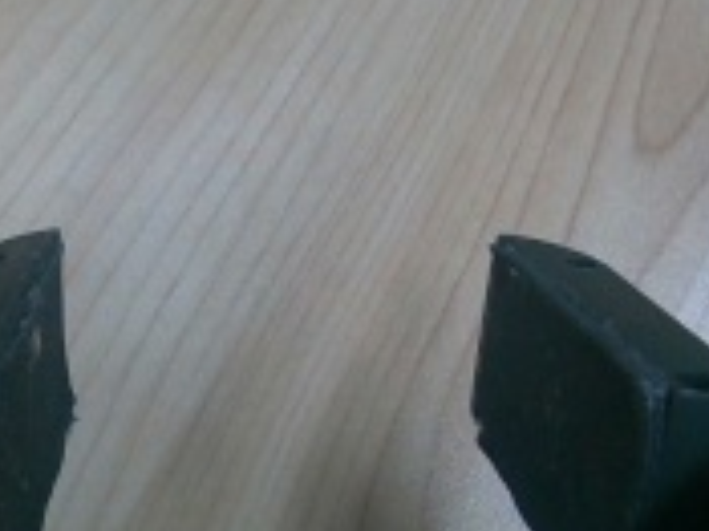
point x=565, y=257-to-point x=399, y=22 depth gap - 66 millimeters
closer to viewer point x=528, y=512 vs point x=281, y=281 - Point x=528, y=512
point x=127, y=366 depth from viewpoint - 131 millimeters
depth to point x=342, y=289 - 140 millimeters
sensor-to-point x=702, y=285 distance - 147 millimeters
